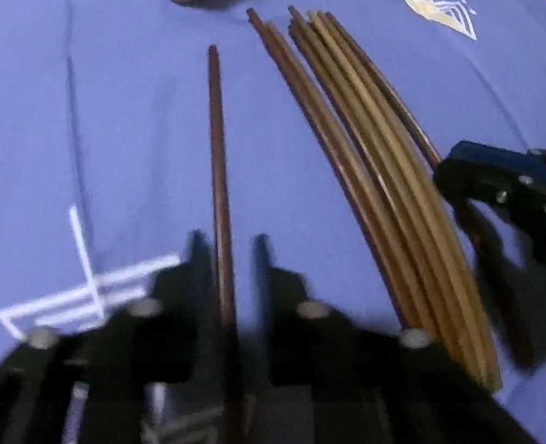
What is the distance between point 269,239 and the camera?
5.27 inches

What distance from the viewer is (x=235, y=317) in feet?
0.40

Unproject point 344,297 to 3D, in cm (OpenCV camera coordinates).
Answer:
(2.9, 3.1, 13.3)

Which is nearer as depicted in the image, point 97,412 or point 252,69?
point 97,412

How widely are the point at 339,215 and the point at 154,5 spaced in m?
0.17

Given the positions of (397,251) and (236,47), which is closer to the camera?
(397,251)

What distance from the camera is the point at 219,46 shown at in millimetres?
162

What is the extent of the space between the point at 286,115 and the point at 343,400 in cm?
12.9

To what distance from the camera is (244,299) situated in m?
0.13

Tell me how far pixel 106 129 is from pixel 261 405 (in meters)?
0.14

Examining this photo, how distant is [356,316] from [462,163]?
84 millimetres

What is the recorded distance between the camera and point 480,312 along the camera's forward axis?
0.401ft

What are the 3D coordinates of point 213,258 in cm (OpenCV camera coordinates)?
(-2.2, 1.4, 12.7)

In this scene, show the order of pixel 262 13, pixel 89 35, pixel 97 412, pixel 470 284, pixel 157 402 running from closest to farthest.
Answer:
1. pixel 97 412
2. pixel 157 402
3. pixel 470 284
4. pixel 89 35
5. pixel 262 13

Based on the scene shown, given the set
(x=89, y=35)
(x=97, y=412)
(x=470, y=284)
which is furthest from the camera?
(x=89, y=35)

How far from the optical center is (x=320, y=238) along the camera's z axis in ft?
0.46

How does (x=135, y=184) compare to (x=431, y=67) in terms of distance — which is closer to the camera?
(x=135, y=184)

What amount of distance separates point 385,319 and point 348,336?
0.216 feet

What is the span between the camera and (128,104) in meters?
0.14

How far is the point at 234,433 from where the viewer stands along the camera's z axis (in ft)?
0.36

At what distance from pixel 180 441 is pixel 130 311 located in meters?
0.07

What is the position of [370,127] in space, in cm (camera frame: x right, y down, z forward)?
(4.8, -4.3, 15.2)

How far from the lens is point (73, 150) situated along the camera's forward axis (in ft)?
0.42
